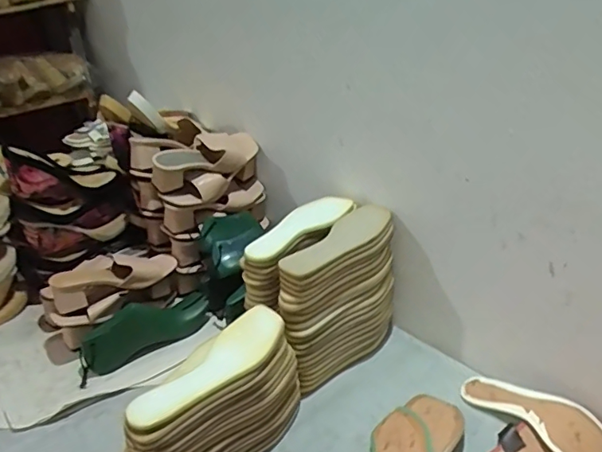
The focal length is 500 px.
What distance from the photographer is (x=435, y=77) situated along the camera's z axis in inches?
25.79

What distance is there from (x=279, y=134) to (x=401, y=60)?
1.289ft

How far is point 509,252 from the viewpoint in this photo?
71.7cm

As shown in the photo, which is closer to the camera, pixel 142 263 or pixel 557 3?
pixel 557 3

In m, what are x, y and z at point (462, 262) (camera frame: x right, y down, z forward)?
(0.256, 0.057, 0.795)

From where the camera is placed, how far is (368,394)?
809mm

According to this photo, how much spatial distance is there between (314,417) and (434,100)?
50.7cm

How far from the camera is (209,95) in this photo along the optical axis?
1.16 meters

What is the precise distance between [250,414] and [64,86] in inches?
45.86

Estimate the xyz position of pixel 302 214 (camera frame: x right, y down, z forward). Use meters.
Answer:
(0.002, -0.021, 0.898)

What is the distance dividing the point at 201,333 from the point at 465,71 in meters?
0.67

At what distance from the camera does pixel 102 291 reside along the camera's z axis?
923mm

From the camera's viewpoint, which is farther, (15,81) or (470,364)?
(15,81)

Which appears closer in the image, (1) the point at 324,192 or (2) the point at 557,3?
(2) the point at 557,3

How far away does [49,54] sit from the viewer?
4.702 feet

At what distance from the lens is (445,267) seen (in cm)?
83.0

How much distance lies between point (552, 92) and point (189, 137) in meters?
0.76

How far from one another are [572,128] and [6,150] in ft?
3.13

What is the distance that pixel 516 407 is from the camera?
0.73 metres

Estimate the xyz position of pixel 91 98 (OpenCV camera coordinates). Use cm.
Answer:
(-64.6, -39.5, 155.0)

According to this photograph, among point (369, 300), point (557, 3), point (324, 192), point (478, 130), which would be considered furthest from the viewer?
point (324, 192)

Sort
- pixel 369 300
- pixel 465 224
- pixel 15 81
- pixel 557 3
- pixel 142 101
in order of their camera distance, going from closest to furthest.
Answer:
pixel 557 3, pixel 465 224, pixel 369 300, pixel 142 101, pixel 15 81

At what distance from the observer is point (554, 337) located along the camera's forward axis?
71.0 centimetres
